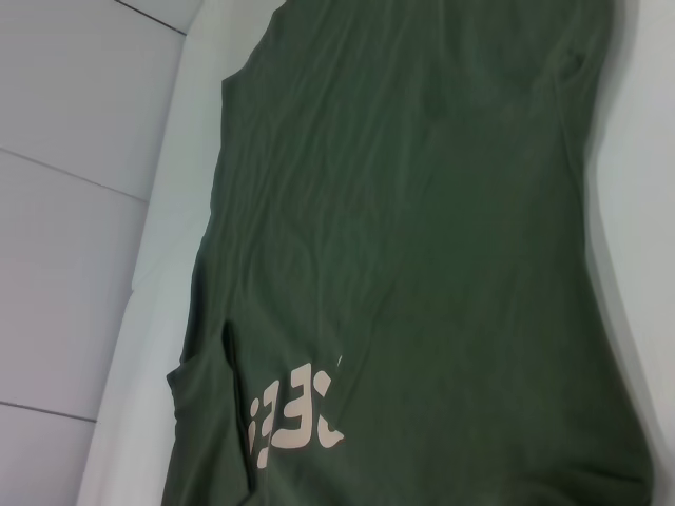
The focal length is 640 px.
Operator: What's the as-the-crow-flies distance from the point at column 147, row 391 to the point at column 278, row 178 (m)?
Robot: The distance is about 0.340 meters.
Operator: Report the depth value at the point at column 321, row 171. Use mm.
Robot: Approximately 500 millimeters.
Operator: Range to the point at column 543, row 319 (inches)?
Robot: Somewhere near 10.0 inches.
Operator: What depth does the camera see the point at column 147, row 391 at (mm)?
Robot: Roughly 757 millimeters.
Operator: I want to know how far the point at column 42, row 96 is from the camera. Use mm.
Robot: Depth: 1101 millimeters.
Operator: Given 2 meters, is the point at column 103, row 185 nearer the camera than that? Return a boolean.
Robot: true
